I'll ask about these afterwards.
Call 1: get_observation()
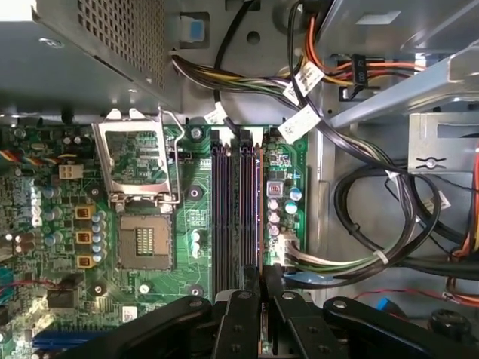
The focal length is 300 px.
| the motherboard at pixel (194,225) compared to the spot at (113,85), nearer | The spot at (113,85) |
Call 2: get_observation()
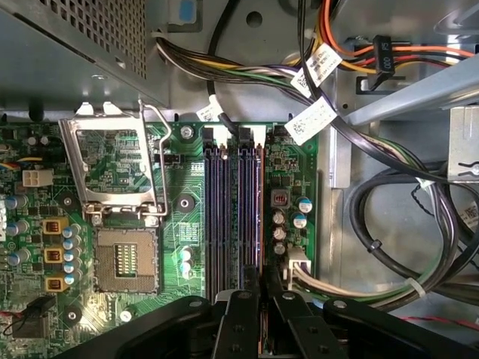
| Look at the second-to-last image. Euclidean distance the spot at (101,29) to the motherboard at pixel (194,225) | 145 millimetres |
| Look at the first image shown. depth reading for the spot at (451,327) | 195 millimetres |
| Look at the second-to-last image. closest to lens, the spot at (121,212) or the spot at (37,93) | The spot at (37,93) |
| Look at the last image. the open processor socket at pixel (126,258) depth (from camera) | 187 millimetres |
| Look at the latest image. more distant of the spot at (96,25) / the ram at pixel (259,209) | The ram at pixel (259,209) |
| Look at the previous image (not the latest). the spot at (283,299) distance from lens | 113 millimetres |
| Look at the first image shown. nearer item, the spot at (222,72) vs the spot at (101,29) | The spot at (101,29) |
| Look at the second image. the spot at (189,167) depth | 182 millimetres |
